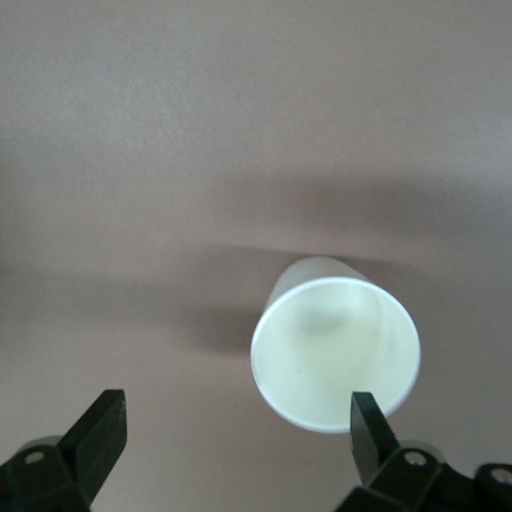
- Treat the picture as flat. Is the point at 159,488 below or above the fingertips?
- below
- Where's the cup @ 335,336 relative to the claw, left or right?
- right
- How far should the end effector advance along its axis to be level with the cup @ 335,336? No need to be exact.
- 104 millimetres
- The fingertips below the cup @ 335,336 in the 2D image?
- yes
